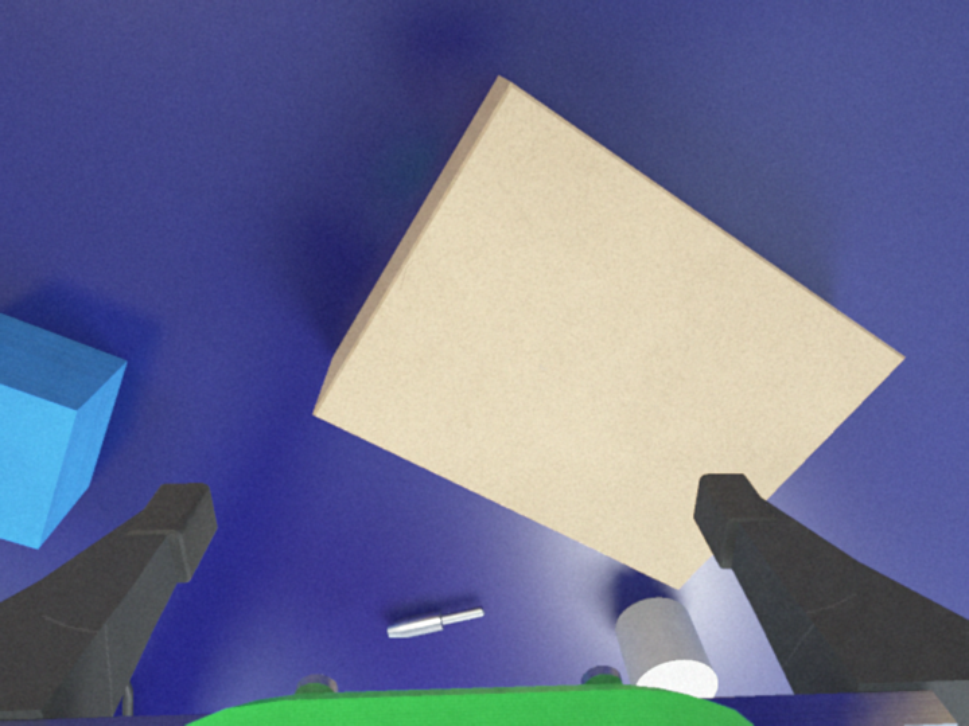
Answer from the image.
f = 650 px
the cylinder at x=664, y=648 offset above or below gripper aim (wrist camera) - 4.8 inches down
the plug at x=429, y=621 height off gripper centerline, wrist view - 4.8 inches down
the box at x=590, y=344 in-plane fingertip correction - 1.5 inches right, 0.6 inches up
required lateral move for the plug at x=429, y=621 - left
